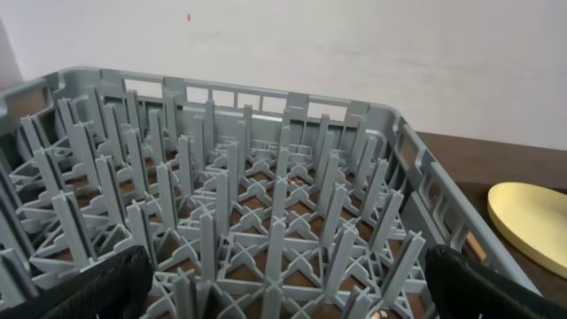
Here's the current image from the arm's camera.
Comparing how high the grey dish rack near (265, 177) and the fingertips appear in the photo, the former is higher.
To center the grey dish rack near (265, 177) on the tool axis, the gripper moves 0.028 m left and 0.126 m down.
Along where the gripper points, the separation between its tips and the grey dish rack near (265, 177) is 0.278 m.
